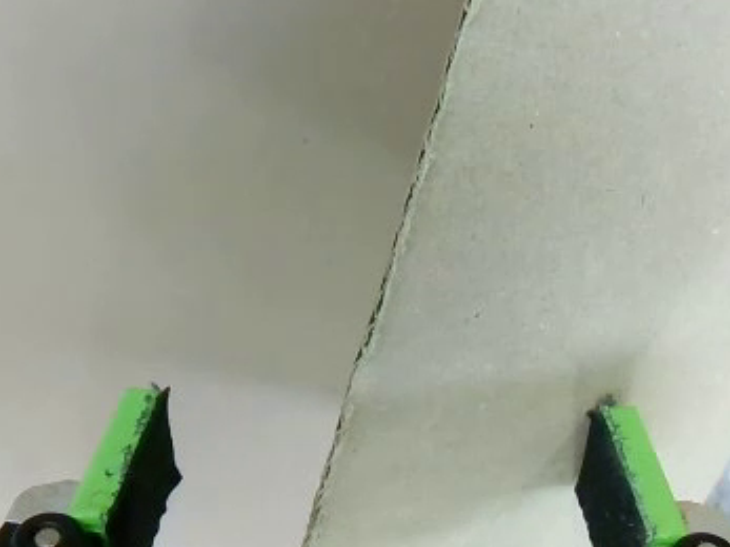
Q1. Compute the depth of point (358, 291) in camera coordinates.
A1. 27.7 centimetres

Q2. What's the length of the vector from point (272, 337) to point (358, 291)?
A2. 3.7 centimetres

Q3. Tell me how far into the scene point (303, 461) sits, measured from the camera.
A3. 30.8 centimetres

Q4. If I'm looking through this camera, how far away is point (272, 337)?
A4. 28.3 centimetres

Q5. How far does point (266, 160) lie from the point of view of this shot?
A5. 25.5 centimetres

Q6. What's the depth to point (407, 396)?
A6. 12.9 centimetres

